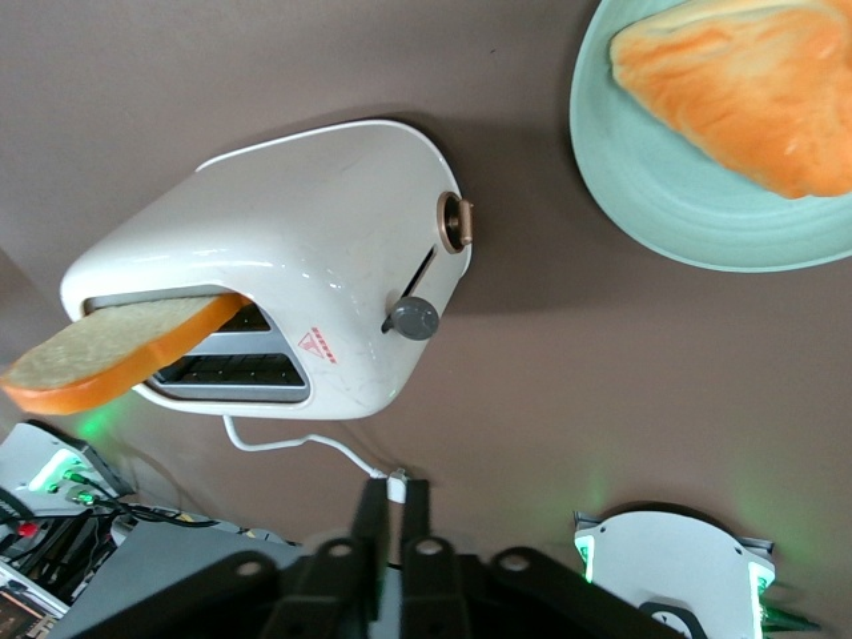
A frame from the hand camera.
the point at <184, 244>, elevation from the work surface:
151 millimeters.
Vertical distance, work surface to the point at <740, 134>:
44 millimeters.
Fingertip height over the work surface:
246 millimeters.
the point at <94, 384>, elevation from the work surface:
223 millimeters.
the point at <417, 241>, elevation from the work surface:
88 millimeters.
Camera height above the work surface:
319 millimeters.
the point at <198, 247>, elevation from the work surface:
154 millimeters.
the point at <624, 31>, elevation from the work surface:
16 millimeters.
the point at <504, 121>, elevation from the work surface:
0 millimeters.
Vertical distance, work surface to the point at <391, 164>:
61 millimeters.
